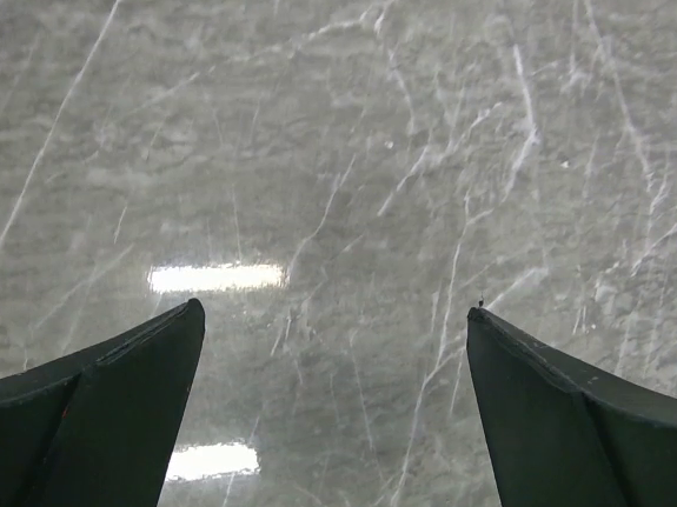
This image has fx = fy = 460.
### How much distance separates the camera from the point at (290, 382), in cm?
37.5

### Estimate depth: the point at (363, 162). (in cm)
41.2

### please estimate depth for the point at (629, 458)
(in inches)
2.5

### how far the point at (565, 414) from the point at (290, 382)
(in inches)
12.4

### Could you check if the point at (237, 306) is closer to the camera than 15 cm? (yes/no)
no

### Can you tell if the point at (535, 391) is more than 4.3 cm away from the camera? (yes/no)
yes

